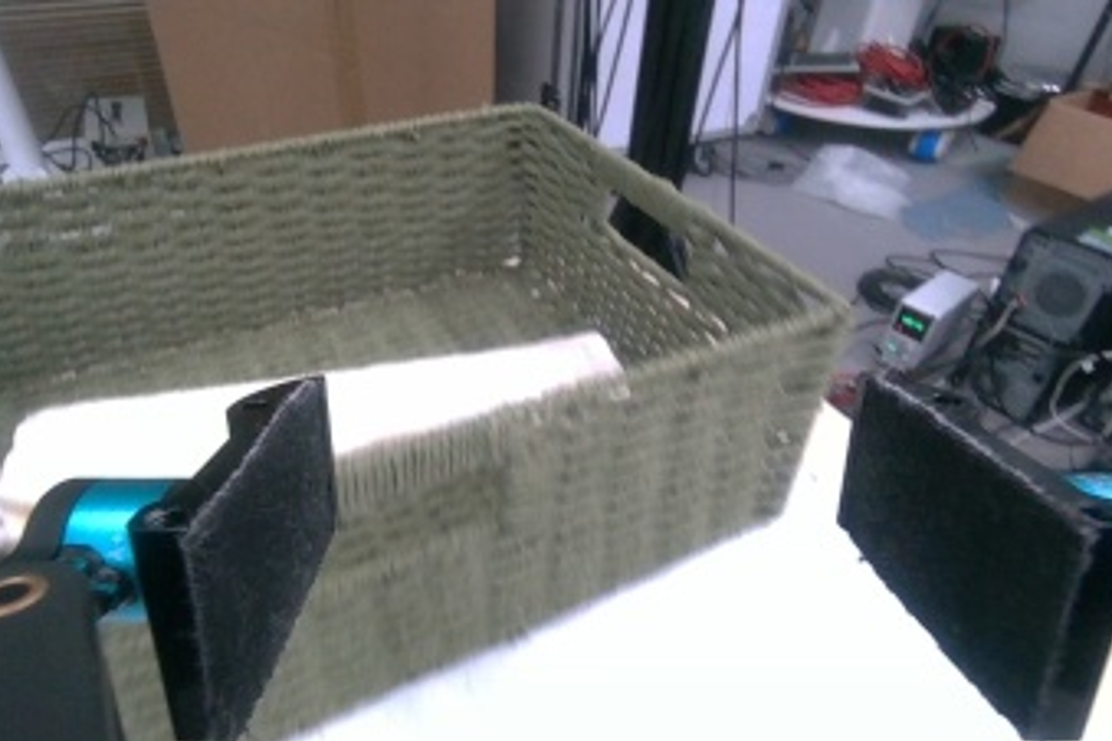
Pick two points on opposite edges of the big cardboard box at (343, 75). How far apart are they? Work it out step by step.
Physical size ≈ 73.8 cm
Opposite edges: (165, 75), (493, 75)
Apparent size = 493 - 165 = 328 px
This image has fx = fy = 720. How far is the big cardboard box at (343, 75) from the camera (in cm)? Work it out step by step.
Depth = focal length · physical size / apparent size = 720 · 73.8 / 328 = 162.0 cm
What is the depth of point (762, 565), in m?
0.327
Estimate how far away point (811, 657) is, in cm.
29.2
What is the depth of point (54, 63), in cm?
217.6
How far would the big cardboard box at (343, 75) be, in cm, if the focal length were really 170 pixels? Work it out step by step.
Depth = focal length · physical size / apparent size = 170 · 73.8 / 328 = 38.2 cm
